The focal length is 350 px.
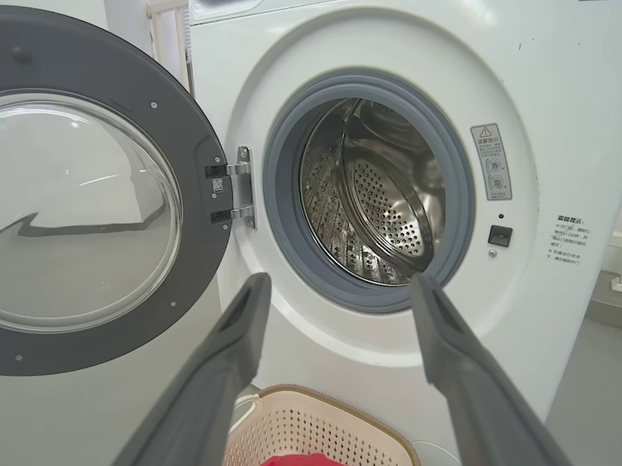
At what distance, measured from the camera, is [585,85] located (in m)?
0.300

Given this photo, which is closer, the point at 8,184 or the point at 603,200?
the point at 603,200

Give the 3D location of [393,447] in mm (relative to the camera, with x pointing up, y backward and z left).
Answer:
(-334, -521, -128)

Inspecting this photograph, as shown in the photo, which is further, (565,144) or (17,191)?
(17,191)

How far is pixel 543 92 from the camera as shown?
1.052 feet

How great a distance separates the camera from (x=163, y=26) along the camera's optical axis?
2.043 metres

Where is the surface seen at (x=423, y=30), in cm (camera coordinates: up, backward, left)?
(22.0, -38.6, -12.1)

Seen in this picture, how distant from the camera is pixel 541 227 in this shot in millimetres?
348

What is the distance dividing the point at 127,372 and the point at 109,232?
1.821 ft

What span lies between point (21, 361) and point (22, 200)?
0.740 feet

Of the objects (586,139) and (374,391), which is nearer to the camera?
(586,139)

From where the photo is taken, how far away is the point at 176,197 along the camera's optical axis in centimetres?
54.0

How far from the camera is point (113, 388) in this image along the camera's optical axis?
2.743ft

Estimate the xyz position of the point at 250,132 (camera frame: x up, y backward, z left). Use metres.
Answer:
(0.165, -0.592, 0.099)

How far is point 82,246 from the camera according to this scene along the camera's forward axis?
1.579 ft

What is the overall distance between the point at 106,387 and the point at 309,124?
0.776 meters

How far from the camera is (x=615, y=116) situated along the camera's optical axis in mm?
291

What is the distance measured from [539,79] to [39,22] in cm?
53.4

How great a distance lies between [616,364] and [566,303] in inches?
30.34

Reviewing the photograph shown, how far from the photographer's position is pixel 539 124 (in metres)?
0.329

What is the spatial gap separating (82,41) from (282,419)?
0.642 meters

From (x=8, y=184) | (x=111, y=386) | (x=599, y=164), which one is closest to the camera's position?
(x=599, y=164)

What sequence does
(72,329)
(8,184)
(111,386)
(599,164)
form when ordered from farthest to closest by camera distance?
(111,386)
(72,329)
(8,184)
(599,164)
